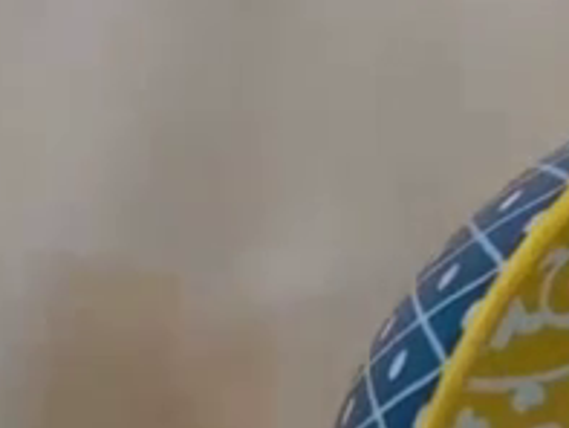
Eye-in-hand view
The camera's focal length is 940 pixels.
Q: Quick one: depth of the surface at (76, 313)?
A: 17.2 cm
Q: The surface at (73, 371) and the surface at (567, 279): which is further from the camera?
A: the surface at (73, 371)
Q: dist the surface at (567, 279) to the surface at (229, 183)?
A: 7.8 cm
Q: How far apart, point to point, are the surface at (76, 313) and the surface at (249, 331)?
A: 3.3 cm
Q: How far is it from the surface at (186, 221) over to the surface at (197, 386)?
A: 3.1 cm
Q: Estimate depth: the surface at (197, 386).
A: 17.4 cm
